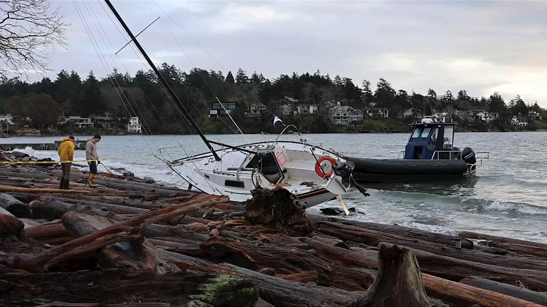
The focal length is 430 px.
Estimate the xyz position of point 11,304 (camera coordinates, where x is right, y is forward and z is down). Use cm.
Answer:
(-188, 311, 109)

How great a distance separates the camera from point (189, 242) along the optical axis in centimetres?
536

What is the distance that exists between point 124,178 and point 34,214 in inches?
490

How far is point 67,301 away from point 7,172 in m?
14.2

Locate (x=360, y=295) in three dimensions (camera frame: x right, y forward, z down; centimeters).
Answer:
(68, 340, 112)

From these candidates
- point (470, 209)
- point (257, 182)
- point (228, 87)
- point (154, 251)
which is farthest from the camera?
point (228, 87)

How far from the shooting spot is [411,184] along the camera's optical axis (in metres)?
22.1

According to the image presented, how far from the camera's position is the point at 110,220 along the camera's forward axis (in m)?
4.64

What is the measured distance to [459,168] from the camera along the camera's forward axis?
76.2 feet

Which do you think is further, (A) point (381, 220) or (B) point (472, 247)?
(A) point (381, 220)

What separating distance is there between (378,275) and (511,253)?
562 centimetres

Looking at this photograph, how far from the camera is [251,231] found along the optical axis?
648cm

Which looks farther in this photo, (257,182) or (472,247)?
(257,182)

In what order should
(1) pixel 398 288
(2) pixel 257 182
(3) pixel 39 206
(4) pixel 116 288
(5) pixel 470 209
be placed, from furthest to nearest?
(5) pixel 470 209 → (2) pixel 257 182 → (3) pixel 39 206 → (4) pixel 116 288 → (1) pixel 398 288

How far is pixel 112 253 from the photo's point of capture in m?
3.66

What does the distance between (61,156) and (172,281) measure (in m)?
9.69

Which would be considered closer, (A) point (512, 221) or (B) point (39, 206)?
(B) point (39, 206)

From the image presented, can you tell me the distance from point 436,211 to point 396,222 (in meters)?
3.36

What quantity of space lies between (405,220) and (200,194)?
7.01 m

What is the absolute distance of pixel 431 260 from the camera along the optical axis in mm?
5094

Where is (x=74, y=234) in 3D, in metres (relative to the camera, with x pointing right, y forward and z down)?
(-2.00, 4.36, 0.82)

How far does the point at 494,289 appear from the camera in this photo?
12.9 ft

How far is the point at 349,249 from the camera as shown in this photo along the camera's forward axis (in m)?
5.43
